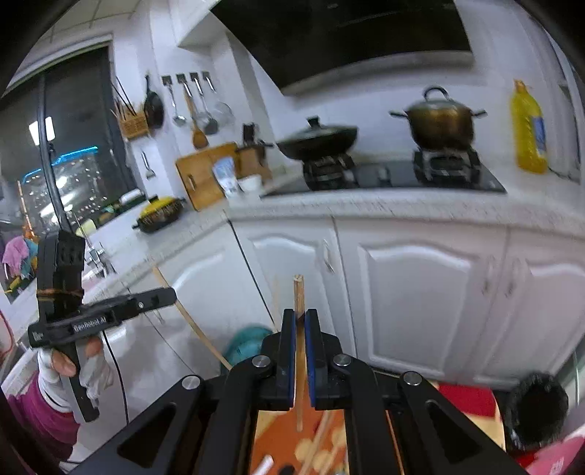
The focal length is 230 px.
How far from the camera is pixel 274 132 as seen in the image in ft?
3.818

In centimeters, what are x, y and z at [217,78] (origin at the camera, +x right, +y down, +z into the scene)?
(-45.1, -105.7, 94.1)

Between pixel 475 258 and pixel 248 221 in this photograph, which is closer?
pixel 475 258

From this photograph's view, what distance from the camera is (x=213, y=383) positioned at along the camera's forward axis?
0.070 m

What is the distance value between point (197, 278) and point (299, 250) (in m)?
0.390

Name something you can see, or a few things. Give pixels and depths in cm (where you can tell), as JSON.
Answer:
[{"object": "black bin", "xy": [535, 409]}, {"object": "cup", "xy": [245, 344], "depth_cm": 39.4}]

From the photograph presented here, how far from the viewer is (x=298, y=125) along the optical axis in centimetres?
105.6

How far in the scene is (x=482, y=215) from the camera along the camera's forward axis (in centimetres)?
32.5

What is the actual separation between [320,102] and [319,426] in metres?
1.230

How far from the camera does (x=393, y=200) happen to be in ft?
1.436

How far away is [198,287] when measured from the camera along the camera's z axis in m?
0.783

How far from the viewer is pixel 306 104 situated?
957mm

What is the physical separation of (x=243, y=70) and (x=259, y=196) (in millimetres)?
863

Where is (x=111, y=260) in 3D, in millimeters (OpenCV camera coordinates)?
(-847, 6, 791)

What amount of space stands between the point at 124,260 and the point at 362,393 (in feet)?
3.021

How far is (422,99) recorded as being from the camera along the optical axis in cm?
65.3

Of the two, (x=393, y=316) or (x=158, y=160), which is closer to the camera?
(x=393, y=316)

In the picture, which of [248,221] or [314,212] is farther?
[248,221]
